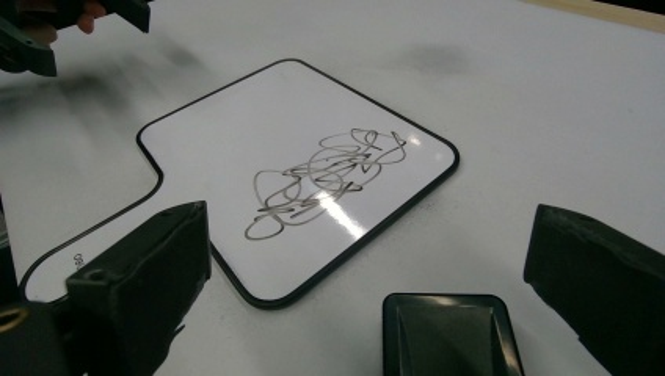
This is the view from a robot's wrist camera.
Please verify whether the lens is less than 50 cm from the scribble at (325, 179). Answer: Yes
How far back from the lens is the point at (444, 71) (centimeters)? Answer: Approximately 30 cm
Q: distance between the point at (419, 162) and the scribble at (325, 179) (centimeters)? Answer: Approximately 6 cm
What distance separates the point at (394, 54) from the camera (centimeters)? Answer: Approximately 32 cm
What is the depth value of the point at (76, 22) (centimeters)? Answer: Approximately 30 cm
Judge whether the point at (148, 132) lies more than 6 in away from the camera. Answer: Yes
